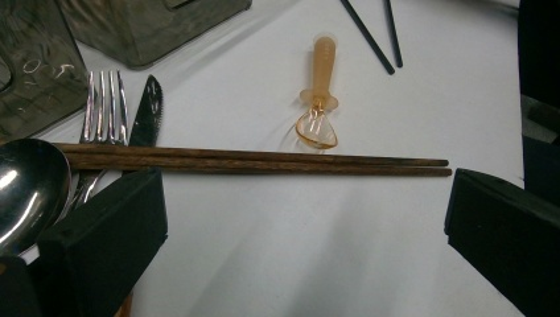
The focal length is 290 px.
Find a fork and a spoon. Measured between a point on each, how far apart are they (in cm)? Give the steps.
Fork: at (98, 122), depth ≈ 16.5 cm
Spoon: at (33, 163), depth ≈ 12.5 cm
Gap across the image ≈ 2.3 cm
Depth gap = 16.5 − 12.5 = 4.0 cm
Distance = √(gap across the image² + depth gap²) = √(2.3² + 4.0²) = 4.6 cm
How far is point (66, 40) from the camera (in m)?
0.147
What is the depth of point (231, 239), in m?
0.137
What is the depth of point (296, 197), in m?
0.157
